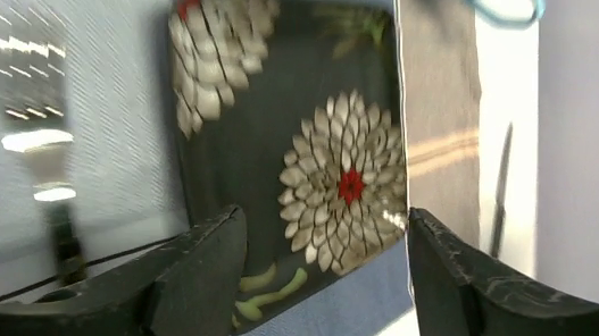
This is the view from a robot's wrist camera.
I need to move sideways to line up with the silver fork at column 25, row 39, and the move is 13.0 cm to the left.
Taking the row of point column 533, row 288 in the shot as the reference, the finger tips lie above it.
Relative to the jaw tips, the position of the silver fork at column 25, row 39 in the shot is higher.
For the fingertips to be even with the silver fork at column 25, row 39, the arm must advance 7.9 cm.
